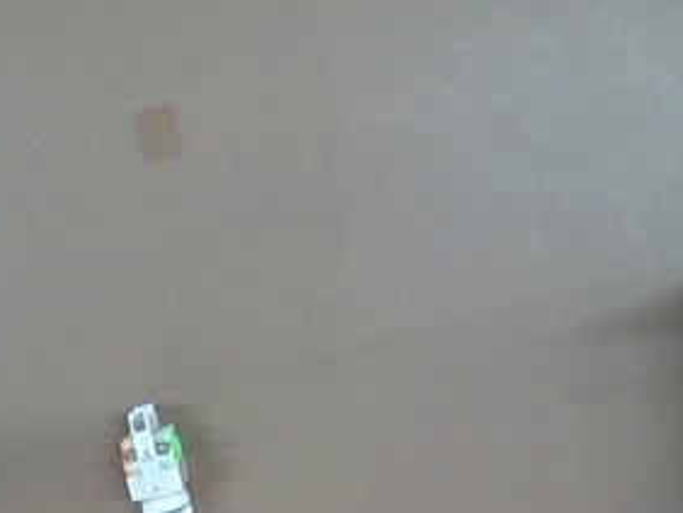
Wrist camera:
Q1. Depth estimate for point (x=194, y=439), please. Give it in meters. Format: JSON
A1. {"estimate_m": 0.545}

Q2. What is the depth value of point (x=37, y=105)? Give it in meters. Format: JSON
A2. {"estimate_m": 0.537}

Q3. Depth estimate for point (x=296, y=487), please. Give it in meters. Format: JSON
A3. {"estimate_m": 0.549}

Q4. What's the z-distance of point (x=592, y=59) from the camera? Give it in meters. Format: JSON
A4. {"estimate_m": 0.562}

Q5. Measure the straight-line distance from point (x=628, y=260) to point (x=37, y=105). Give it in meters. Format: JSON
A5. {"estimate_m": 0.351}

Q6. What distance separates point (x=274, y=32) from the camera? Give it in meters. Format: JSON
A6. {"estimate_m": 0.548}

